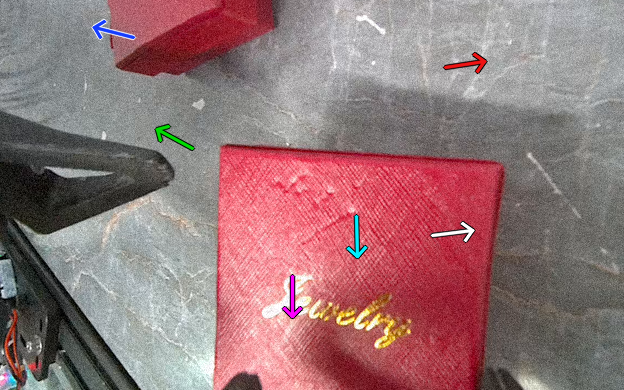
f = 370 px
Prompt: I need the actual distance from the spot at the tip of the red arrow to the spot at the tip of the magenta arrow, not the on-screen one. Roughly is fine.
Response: approx. 10 centimeters

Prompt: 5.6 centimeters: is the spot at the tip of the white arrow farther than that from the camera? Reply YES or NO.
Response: YES

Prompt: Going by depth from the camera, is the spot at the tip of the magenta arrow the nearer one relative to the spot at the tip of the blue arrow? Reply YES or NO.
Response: YES

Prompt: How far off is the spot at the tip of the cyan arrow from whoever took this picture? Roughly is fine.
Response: approx. 10 centimeters

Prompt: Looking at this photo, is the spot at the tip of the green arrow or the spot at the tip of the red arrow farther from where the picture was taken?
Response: the spot at the tip of the green arrow

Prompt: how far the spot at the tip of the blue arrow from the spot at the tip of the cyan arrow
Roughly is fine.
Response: approx. 30 centimeters

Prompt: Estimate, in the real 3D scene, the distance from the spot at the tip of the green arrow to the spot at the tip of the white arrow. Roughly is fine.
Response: approx. 22 centimeters

